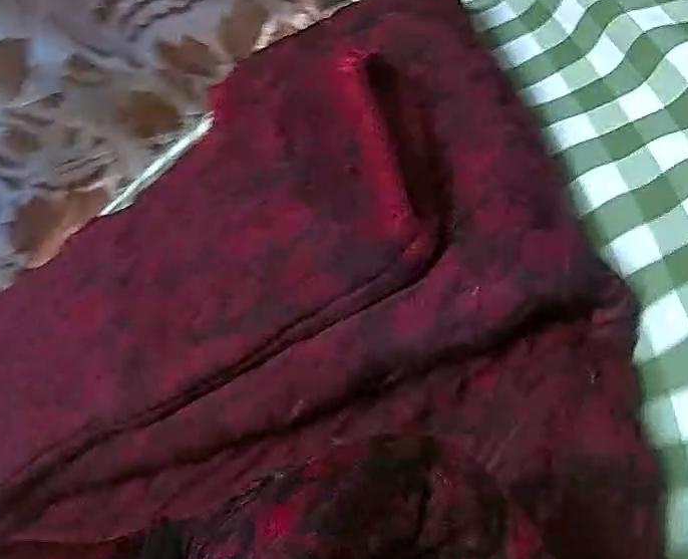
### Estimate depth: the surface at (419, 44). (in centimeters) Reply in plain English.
The surface at (419, 44) has a depth from the camera of 22.8 centimeters.

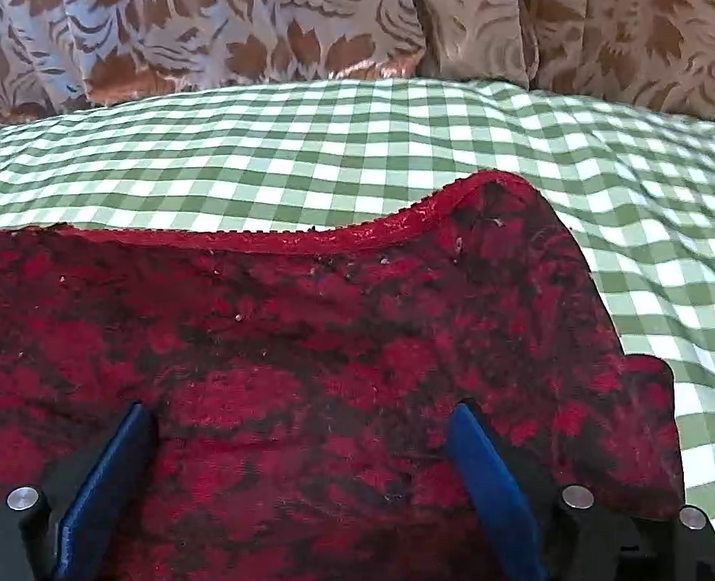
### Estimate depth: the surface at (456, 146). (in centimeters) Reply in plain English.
The surface at (456, 146) has a depth from the camera of 28.4 centimeters.

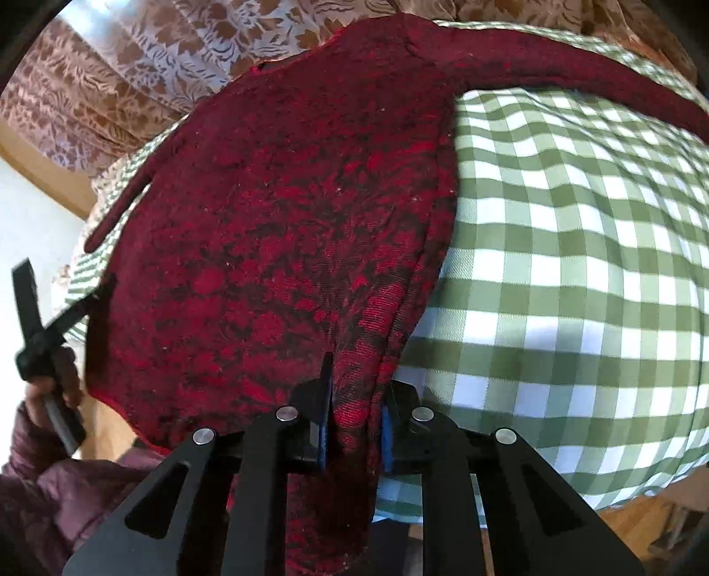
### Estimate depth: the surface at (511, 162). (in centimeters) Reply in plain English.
The surface at (511, 162) has a depth from the camera of 12.6 centimeters.

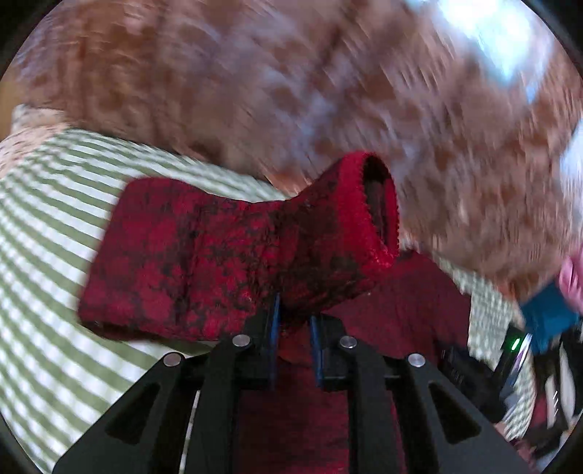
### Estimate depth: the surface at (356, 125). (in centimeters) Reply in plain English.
The surface at (356, 125) has a depth from the camera of 30.3 centimeters.

